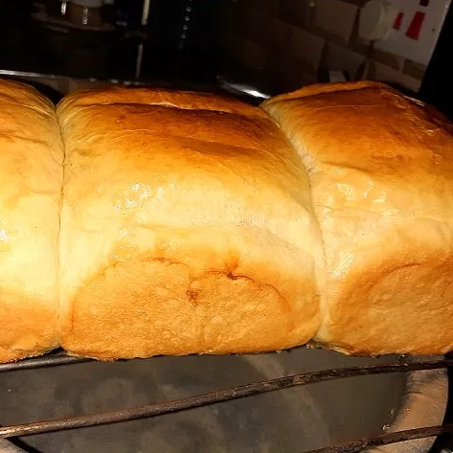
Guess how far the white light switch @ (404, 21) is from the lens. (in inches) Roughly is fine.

~46 in

